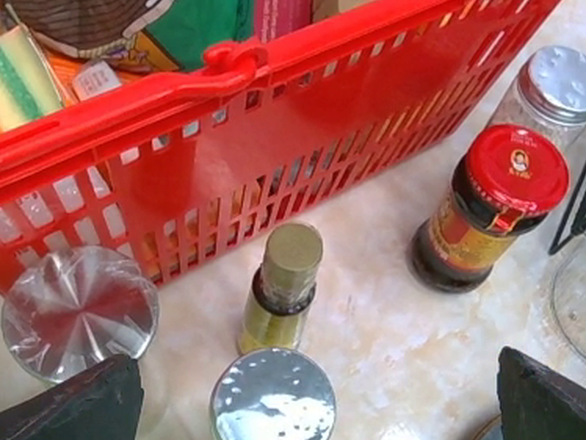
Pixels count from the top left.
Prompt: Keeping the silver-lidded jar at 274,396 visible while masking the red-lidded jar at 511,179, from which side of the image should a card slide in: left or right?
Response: right

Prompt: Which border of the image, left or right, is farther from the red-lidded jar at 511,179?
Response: left

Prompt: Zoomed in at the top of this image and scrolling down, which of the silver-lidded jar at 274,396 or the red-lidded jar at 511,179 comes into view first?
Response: the red-lidded jar

